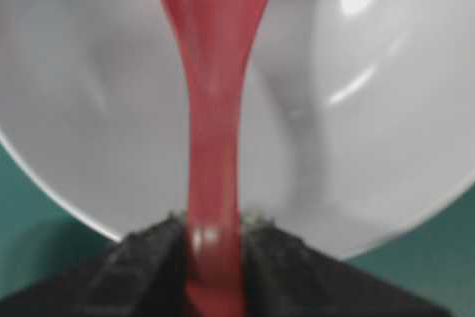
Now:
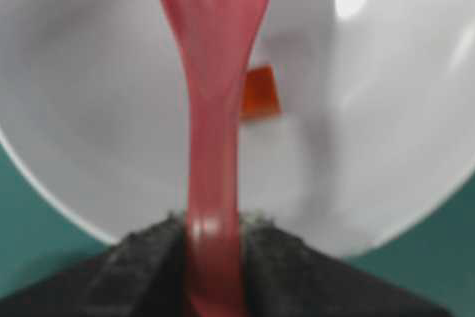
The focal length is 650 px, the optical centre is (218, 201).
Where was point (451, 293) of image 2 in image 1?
[451, 265]
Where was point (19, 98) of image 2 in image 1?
[8, 76]
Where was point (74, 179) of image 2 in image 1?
[69, 162]
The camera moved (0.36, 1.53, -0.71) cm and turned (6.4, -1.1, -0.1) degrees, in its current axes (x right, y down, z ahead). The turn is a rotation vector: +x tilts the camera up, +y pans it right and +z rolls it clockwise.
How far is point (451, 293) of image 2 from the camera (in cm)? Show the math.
Same point in image 1: (451, 265)
Lens distortion: small
With the camera's turn undone = (451, 265) rotated by (-6.4, 1.1, 0.1) degrees = (469, 341)
Parallax in y = 341 − 293 = 48 px
Pixels from centre = 341 − 201 = 140 px
Depth = (focal length × move down − pixels from centre × move ahead) ÷ parallax = (650 × 1.53 − 140 × (-0.71)) ÷ 48 = (994.5 − (-99.4)) ÷ 48 = 1093.9 ÷ 48 = 22.8 cm
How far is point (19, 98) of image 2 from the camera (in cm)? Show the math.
Same point in image 1: (8, 76)
Lens distortion: small
With the camera's turn undone = (8, 76) rotated by (-6.4, 1.1, 0.1) degrees = (25, 150)
Parallax in y = 150 − 98 = 52 px
Pixels from centre = 150 − 201 = -51 px
Depth = (focal length × move down − pixels from centre × move ahead) ÷ parallax = (650 × 1.53 − (-51) × (-0.71)) ÷ 52 = (994.5 − 36.21) ÷ 52 = 958.29 ÷ 52 = 18.4 cm
